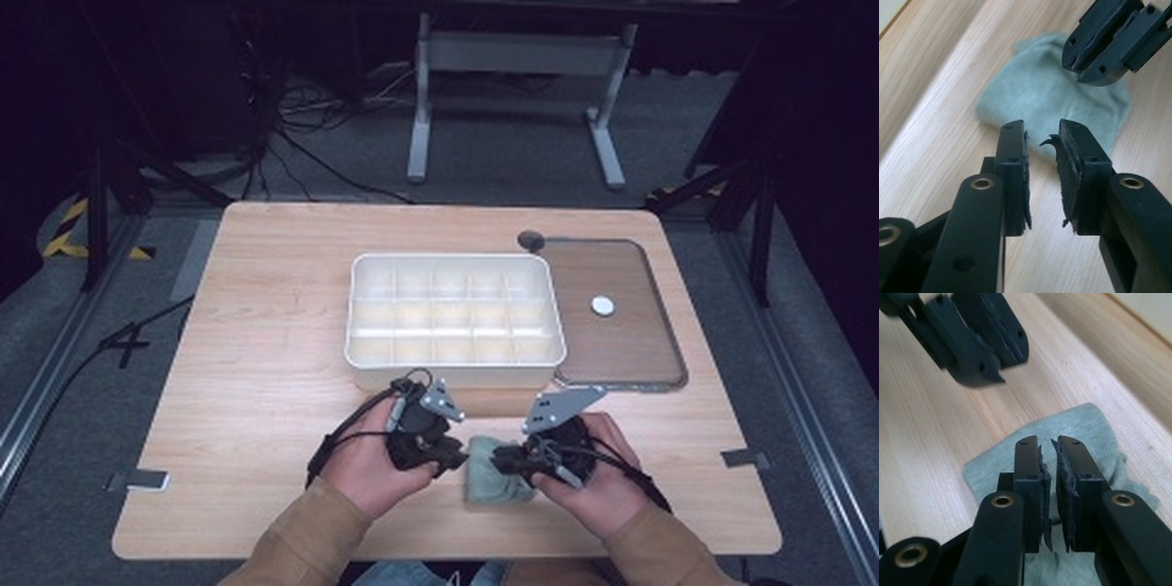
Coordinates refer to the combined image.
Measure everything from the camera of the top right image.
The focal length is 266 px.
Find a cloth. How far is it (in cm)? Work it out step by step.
Pixel: (1051, 92)
Endpoints: (1004, 66), (1117, 135)
Apparent size = sqrt((1117 - 1004)^2 + (135 - 66)^2) = 132 px
Actual size: about 8.6 cm
Distance = focal length * actual size / apparent size = 266 * 8.6 / 132 = 17.3 cm
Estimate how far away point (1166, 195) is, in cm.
17.2
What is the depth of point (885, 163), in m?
0.148
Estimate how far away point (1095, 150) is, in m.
0.080
